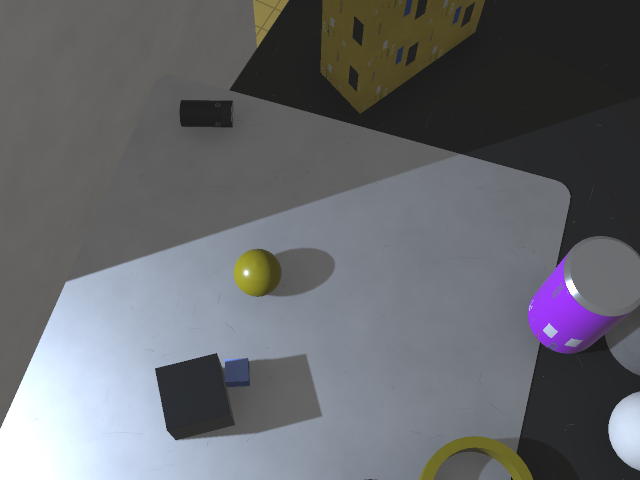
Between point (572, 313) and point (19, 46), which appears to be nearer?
point (572, 313)

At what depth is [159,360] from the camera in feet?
2.44

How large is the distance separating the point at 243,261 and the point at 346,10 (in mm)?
235

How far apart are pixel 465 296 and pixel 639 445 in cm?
19.3

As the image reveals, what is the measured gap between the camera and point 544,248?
0.79 meters

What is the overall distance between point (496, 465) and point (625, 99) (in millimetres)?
395

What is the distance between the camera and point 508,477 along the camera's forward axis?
711 millimetres

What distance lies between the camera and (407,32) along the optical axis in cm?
76.8

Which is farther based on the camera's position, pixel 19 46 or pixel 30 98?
pixel 30 98

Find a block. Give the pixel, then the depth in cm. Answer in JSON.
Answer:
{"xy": [194, 397], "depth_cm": 68.0}

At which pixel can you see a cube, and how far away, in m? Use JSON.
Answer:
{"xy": [237, 372], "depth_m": 0.721}

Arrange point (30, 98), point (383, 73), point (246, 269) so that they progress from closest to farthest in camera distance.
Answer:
point (246, 269), point (383, 73), point (30, 98)

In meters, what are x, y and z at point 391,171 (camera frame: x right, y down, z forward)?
(0.069, -0.066, 0.817)

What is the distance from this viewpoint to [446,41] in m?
0.85

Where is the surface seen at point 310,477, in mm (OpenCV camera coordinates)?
(-8, 199, 708)

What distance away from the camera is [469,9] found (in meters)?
0.82

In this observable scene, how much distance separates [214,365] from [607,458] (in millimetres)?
343

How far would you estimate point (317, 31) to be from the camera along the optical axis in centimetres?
87.8

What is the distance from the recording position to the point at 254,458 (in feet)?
2.34
